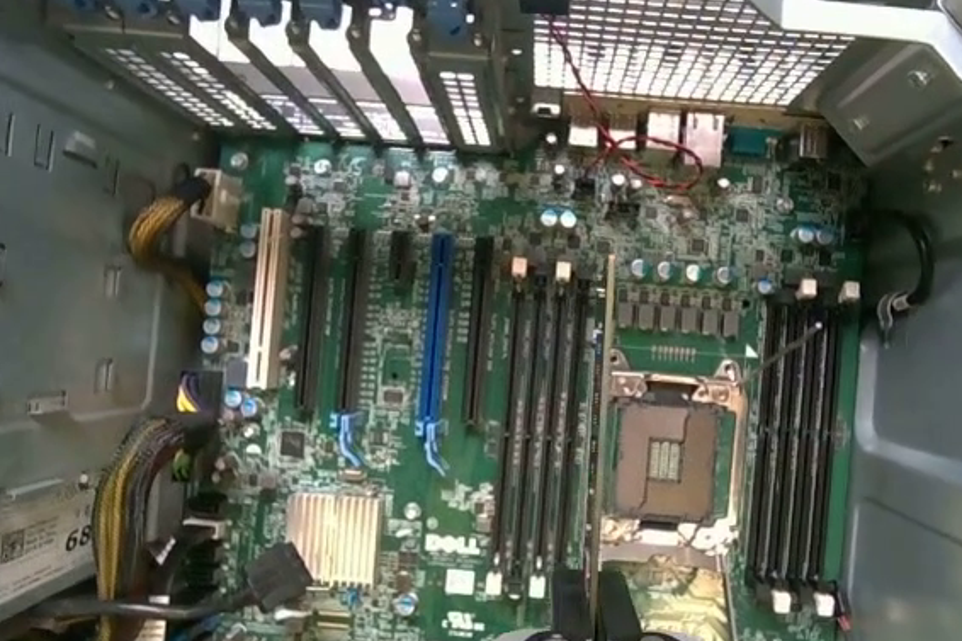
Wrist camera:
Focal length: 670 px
<question>Looking at the heatsink @ 335,529, how wide is it, in mm? No need to be exact. Leave out the unit.</question>
<answer>42</answer>
